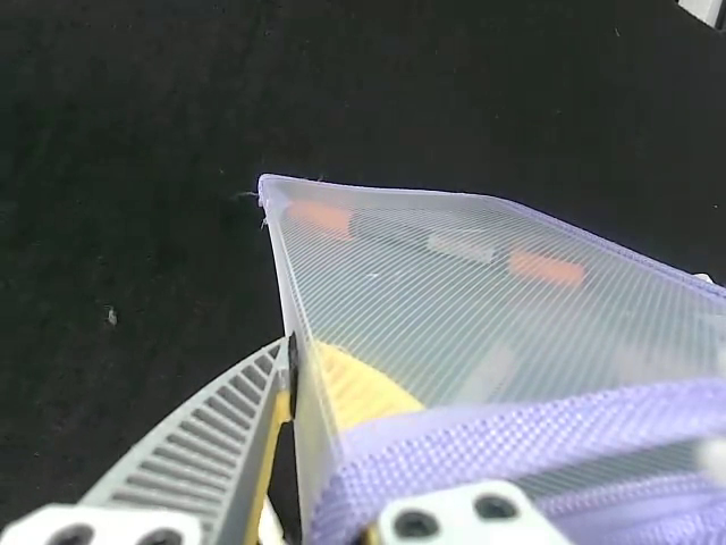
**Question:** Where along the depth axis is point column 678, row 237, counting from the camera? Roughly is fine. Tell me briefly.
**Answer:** From the viewpoint of this photo, point column 678, row 237 is 14 in away.

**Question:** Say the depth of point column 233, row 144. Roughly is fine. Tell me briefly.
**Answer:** In this image, the depth of point column 233, row 144 is roughly 11 in.

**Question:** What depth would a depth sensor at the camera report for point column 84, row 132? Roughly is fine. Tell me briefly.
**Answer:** Point column 84, row 132 has a depth from the camera of 10 in.

